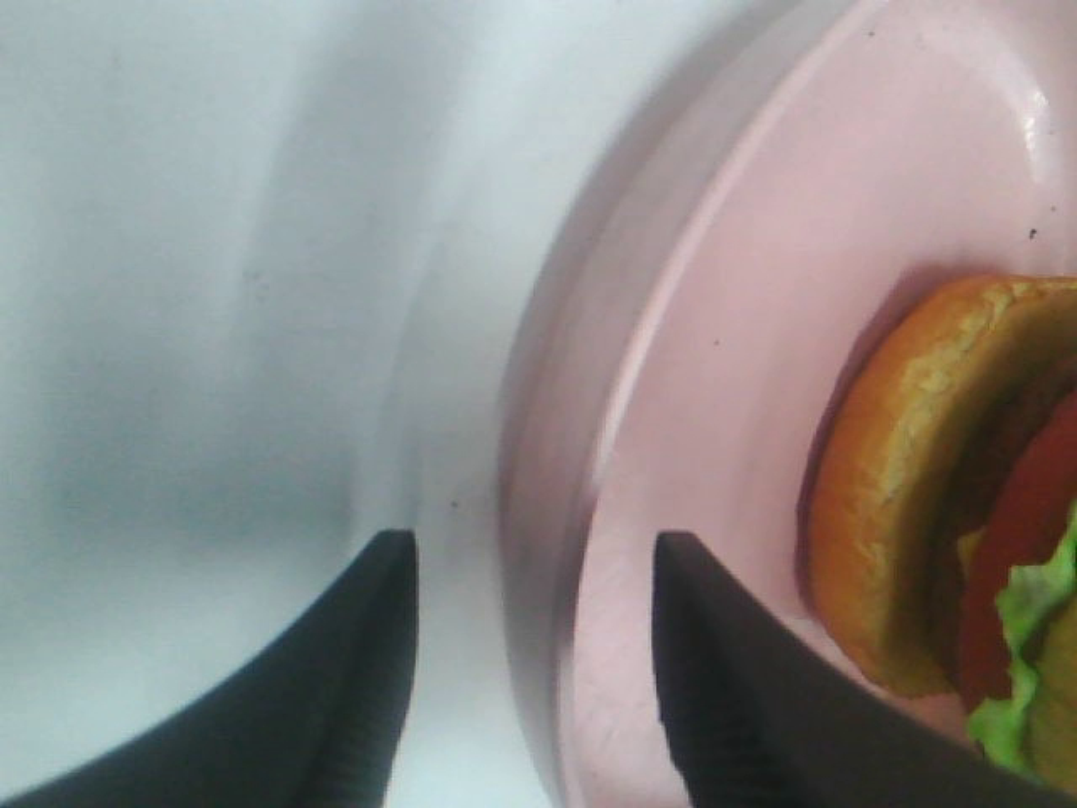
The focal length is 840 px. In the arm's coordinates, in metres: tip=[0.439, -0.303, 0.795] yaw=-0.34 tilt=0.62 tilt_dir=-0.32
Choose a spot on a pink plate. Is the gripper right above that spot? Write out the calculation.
Pink plate: pixel (742, 339)
Where the gripper would land: (426, 498)
Gap right in the image ~ 0.070 m
Gap up in the image ~ 0.017 m
Image right, in the arm's axes = (cos(yaw), sin(yaw)) = (cos(-0.34), sin(-0.34)) = (0.943, -0.333)
Image up, in the arm's axes = (-sin(yaw), cos(yaw)) = (0.333, 0.943)
Move = gap right * image right + gap up * image up = 0.070 * (0.943, -0.333) + 0.017 * (0.333, 0.943) = (0.072, -0.007) m
New position = tip + move = (0.439, -0.303) + (0.072, -0.007) = (0.511, -0.310) m
Distance to move = sqrt(0.072**2 + (-0.007)**2) = 0.072 m
Lined up (within 0.02 m)? 0.072 >= 0.02, so no
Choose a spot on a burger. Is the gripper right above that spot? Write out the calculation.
Burger: pixel (941, 507)
Where the gripper would land: (426, 498)
Gap right in the image ~ 0.102 m
Gap up in the image ~ -0.018 m
Image right, in the arm's axes = (cos(yaw), sin(yaw)) = (cos(-0.34), sin(-0.34)) = (0.943, -0.333)
Image up, in the arm's axes = (-sin(yaw), cos(yaw)) = (0.333, 0.943)
Move = gap right * image right + gap up * image up = 0.102 * (0.943, -0.333) + (-0.018) * (0.333, 0.943) = (0.090, -0.051) m
New position = tip + move = (0.439, -0.303) + (0.090, -0.051) = (0.529, -0.354) m
Distance to move = sqrt(0.090**2 + (-0.051)**2) = 0.103 m
Lined up (within 0.02 m)? 0.103 >= 0.02, so no
